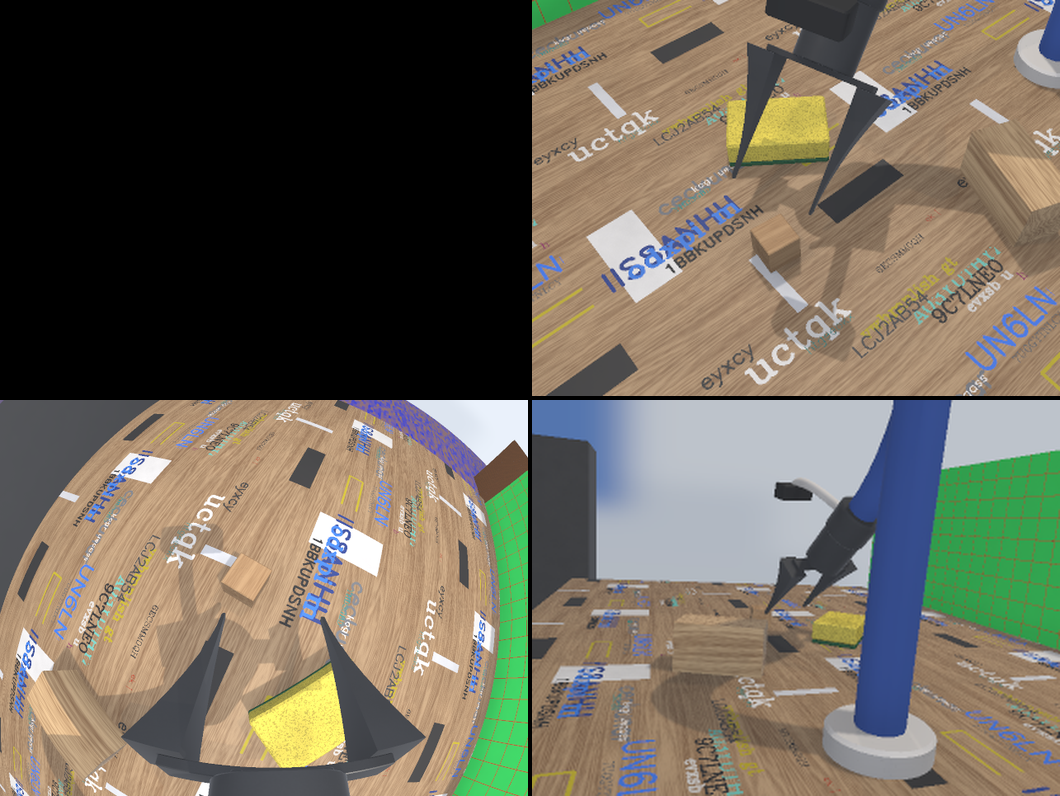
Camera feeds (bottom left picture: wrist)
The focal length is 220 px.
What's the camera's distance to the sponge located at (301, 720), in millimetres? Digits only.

165

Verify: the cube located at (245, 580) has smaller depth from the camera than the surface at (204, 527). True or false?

true

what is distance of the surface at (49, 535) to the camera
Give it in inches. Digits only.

8.4

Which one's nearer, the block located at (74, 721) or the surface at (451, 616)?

block located at (74, 721)

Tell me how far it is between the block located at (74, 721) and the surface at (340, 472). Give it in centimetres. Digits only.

44.5

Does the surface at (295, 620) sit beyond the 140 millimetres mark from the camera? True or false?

true

